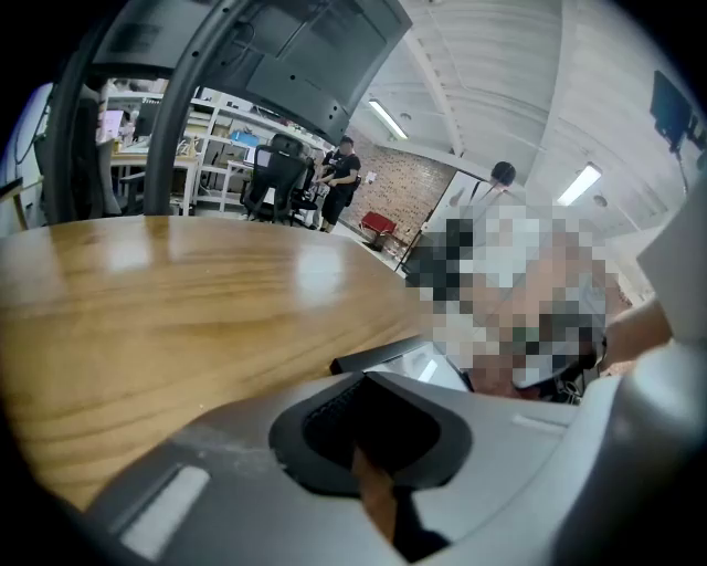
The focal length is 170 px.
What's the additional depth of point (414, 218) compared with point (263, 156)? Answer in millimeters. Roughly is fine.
about 2105 mm

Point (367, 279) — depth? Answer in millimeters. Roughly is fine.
about 296 mm

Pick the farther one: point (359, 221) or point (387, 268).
point (359, 221)

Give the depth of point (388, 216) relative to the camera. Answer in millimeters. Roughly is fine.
about 3560 mm

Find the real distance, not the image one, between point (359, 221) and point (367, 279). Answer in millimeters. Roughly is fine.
about 3989 mm

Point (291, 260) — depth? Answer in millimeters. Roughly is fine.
about 233 mm

